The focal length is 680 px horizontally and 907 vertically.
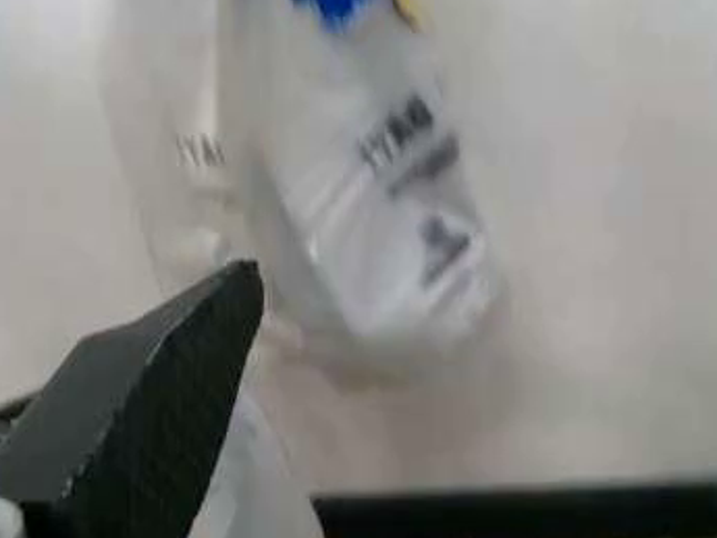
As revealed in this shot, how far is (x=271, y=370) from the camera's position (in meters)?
0.583

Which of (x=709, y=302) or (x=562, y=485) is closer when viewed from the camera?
(x=709, y=302)

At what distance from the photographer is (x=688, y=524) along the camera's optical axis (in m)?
0.526

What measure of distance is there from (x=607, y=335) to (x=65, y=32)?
0.435 meters

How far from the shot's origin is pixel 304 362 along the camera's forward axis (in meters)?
0.539

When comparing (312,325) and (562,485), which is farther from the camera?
(562,485)

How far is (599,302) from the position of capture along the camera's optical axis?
1.593 ft

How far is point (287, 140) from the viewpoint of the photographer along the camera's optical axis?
1.403ft

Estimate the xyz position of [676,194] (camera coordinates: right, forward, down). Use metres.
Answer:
(0.221, 0.443, -0.040)

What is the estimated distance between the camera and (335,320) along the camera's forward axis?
0.459 metres

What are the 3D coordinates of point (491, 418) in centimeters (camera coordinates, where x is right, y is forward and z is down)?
(11.0, 54.7, 9.2)

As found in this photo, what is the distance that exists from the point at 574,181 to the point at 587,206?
0.017 meters

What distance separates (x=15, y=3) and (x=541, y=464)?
1.576 ft

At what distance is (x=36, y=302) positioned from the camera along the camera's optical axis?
0.630 meters

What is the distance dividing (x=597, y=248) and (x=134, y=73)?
0.342 meters

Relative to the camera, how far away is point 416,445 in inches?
22.74

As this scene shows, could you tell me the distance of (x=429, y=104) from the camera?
452 mm

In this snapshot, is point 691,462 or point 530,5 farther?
point 691,462

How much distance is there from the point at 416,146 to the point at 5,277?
1.265 feet

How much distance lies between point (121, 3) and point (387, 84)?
188mm

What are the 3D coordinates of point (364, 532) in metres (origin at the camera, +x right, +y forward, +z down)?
(0.008, 0.618, 0.179)
